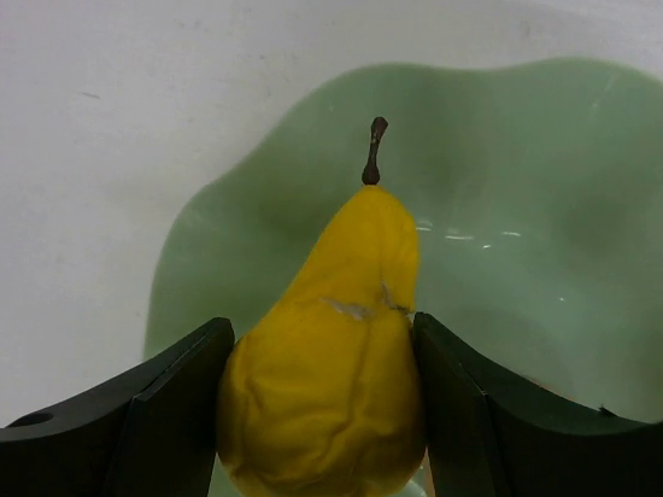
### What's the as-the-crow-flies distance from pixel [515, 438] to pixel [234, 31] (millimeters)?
212 millimetres

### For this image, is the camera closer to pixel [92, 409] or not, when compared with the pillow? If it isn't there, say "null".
null

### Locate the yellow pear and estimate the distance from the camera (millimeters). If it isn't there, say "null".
[327, 370], 110 millimetres

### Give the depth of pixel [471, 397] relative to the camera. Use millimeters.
82 millimetres

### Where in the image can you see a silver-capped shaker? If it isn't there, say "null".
null

